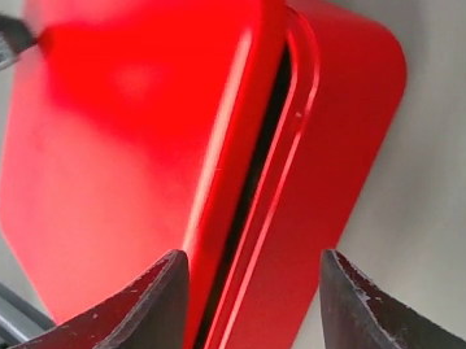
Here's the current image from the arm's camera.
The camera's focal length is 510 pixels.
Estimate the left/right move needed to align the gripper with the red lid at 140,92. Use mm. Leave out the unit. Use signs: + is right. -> -41
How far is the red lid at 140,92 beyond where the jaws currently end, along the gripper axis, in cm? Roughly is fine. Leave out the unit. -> 6
